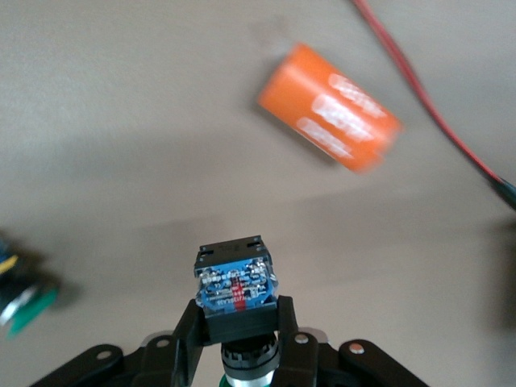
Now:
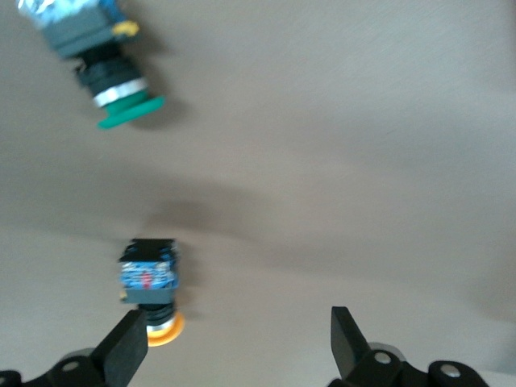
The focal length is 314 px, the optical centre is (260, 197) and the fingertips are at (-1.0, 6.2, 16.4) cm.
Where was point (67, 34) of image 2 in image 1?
out of view
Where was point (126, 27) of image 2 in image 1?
[7, 263]
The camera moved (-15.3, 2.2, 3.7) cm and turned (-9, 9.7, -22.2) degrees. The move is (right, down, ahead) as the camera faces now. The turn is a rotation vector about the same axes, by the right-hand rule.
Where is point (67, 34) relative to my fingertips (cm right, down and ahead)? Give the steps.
Same point in image 1: out of view, so can't triangulate
Estimated depth ≈ 15.0 cm
Right of the camera ≈ -9.4 cm
Down from the camera ≈ -7.9 cm
Offset = (right, down, depth) - fingertips = (-9.4, -7.9, 15.0) - (-1.0, 6.2, 16.4) = (-8.4, -14.1, -1.4) cm
Would the fingertips close on that exact spot? no
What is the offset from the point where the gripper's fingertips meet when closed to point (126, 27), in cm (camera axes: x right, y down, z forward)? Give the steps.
Same point in image 1: (7, 263)
Lens distortion: small
Corrected for the turn = (7, 263) rotated by (9, -9.7, 22.2) degrees = (-94, 92)
Shift in x = -94 - 126 = -220 px
Pixels from centre = -94 - 260 = -354 px
Depth = (focal length * move right - pixels from centre * move ahead) / shift = (314 * (-15.3) - (-354) * 3.7) / (-220) = (-4804.2 - (-1309.8)) / (-220) = -3494.4 / (-220) = 15.9 cm
Right of the camera = (x - centre x) * depth / focal length = (126 - 260) * 15.9 / 314 = -6.8 cm
Down from the camera = (y - centre y) * depth / focal length = (27 - 197) * 15.9 / 314 = -8.6 cm
Offset = (right, down, depth) - fingertips = (-6.8, -8.6, 15.9) - (-1.0, 6.2, 16.4) = (-5.8, -14.8, -0.5) cm
Would the fingertips close on that exact spot? no
